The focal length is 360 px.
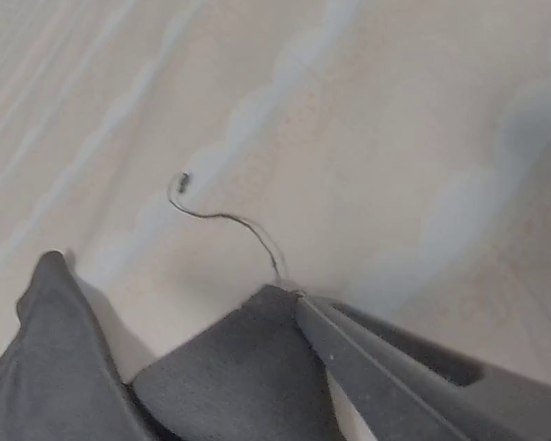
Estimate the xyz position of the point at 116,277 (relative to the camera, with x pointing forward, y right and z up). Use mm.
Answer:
(153, -68, -28)

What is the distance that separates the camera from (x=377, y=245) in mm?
110

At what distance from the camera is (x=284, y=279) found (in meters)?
0.12

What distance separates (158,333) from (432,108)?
0.397ft

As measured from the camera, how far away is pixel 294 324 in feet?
0.38

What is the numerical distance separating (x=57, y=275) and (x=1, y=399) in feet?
0.29

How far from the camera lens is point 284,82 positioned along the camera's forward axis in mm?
133

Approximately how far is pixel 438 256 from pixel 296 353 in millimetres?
46

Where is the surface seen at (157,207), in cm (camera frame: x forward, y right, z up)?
(15.0, -4.9, 0.4)

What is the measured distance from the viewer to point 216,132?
0.14 meters

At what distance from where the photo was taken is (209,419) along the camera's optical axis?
0.371ft

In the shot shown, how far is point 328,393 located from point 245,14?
14.9 centimetres

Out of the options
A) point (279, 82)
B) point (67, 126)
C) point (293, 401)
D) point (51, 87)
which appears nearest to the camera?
point (293, 401)

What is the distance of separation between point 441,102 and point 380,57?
0.086 feet

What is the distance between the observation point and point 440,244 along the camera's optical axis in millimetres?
102

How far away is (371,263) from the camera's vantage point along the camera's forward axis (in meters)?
0.11

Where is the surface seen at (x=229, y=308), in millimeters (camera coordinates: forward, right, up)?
(125, -14, -30)

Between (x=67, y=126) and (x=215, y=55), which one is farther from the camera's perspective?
(x=67, y=126)

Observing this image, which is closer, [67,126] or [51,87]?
[67,126]

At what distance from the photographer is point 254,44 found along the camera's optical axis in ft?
0.47

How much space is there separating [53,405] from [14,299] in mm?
83

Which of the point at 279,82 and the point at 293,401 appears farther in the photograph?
the point at 279,82

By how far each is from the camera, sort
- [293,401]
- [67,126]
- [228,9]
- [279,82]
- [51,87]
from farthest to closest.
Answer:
[51,87] → [67,126] → [228,9] → [279,82] → [293,401]
